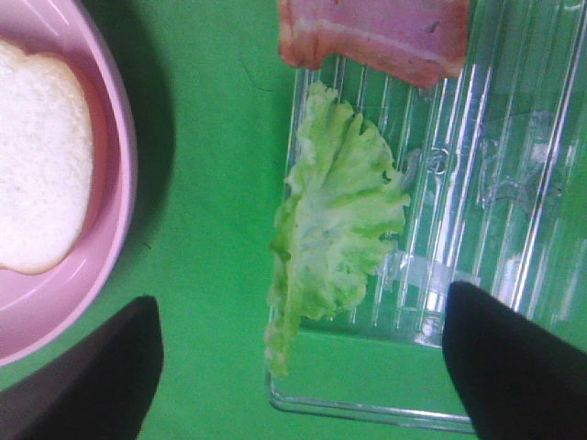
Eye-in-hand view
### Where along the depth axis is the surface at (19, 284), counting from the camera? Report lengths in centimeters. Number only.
22.3

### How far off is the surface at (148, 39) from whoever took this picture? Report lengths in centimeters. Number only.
20.2

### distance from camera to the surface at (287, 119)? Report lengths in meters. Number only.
0.208

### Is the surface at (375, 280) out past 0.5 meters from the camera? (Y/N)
N

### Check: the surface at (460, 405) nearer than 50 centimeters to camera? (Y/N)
Y

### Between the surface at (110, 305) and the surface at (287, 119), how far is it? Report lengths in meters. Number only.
0.131

